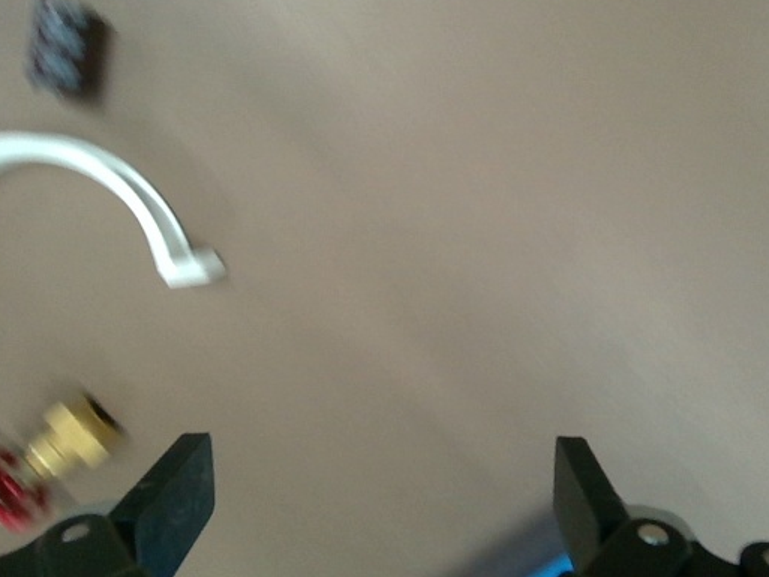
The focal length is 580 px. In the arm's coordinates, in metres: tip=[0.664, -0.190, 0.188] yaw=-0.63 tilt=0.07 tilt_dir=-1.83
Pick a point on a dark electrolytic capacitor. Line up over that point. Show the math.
Dark electrolytic capacitor: at (66, 42)
Going straight down, the gripper lands at: (394, 300)
Offset right in the picture: about -0.166 m
Offset up in the picture: about 0.150 m
Picture right, in the arm's axes = (cos(yaw), sin(yaw)) = (cos(-0.63), sin(-0.63)) = (0.808, -0.589)
Picture up, in the arm's axes = (-sin(yaw), cos(yaw)) = (0.589, 0.808)
Move = offset right * picture right + offset up * picture up = -0.166 * (0.808, -0.589) + 0.150 * (0.589, 0.808) = (-0.046, 0.219) m
New position = tip + move = (0.664, -0.190) + (-0.046, 0.219) = (0.618, 0.029) m
Length of the move = sqrt((-0.046)^2 + 0.219^2) = 0.224 m
Lined up before moving (within 0.02 m)? 0.224 >= 0.02, so no
